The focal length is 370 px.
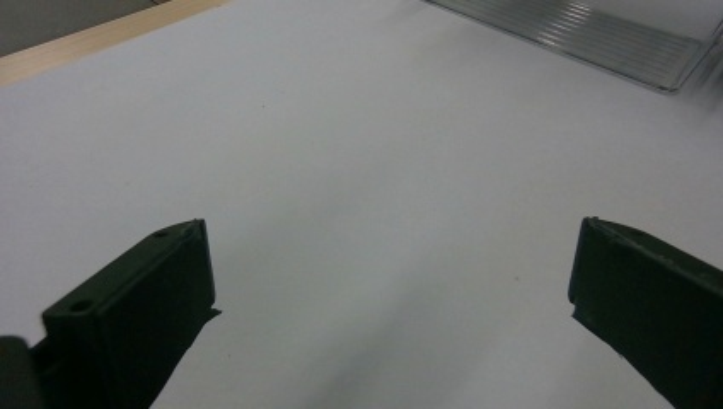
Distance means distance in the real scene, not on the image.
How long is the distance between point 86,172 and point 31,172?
3.2cm

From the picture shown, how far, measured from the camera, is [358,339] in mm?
166

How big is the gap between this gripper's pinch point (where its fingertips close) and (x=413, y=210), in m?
0.099

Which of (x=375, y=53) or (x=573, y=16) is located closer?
(x=375, y=53)

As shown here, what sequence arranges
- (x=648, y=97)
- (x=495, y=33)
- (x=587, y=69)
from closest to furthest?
(x=648, y=97) → (x=587, y=69) → (x=495, y=33)

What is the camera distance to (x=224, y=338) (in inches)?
6.51

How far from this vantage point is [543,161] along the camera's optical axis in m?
0.236

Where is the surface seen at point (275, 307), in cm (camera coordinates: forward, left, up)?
(17.4, 4.1, -4.8)

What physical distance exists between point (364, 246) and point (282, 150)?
0.088 m

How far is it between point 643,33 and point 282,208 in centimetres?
35.3

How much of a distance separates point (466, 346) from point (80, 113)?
292 millimetres

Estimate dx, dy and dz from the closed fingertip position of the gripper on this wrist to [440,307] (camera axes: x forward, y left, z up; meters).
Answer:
(0.062, -0.028, -0.041)

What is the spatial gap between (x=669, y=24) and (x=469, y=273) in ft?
1.098

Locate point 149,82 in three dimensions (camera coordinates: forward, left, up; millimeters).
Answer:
(283, 163, 94)

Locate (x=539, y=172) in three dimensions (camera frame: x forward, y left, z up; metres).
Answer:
(0.230, -0.111, 0.020)

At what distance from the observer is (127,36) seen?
359 mm

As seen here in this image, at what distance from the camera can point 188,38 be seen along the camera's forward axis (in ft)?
1.060

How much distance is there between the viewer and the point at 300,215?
207 millimetres

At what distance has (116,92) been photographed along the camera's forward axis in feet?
0.899

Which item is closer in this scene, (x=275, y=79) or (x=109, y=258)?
(x=109, y=258)

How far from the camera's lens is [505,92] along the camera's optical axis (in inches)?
11.01

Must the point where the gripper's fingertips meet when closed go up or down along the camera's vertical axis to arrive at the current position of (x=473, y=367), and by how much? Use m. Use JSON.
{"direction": "down", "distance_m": 0.063}

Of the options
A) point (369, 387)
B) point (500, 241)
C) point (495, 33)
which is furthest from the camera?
point (495, 33)

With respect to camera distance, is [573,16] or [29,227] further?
[573,16]

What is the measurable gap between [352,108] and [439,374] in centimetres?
18.3

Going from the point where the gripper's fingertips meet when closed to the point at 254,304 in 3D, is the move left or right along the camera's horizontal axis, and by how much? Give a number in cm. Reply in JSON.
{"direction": "left", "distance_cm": 6.0}

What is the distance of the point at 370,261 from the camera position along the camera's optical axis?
0.625 ft
